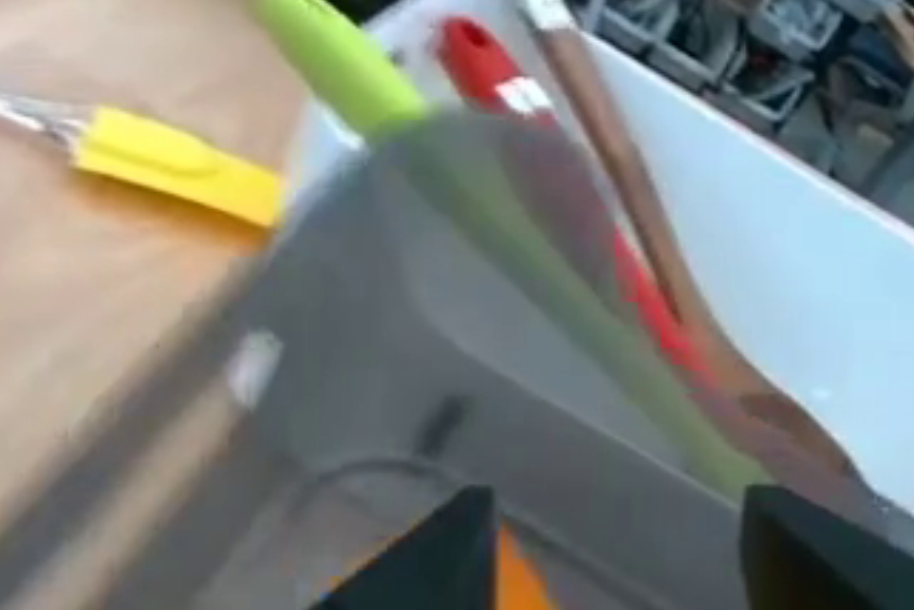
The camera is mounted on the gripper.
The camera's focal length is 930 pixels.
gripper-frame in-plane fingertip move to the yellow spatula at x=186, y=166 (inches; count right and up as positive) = -4, 1
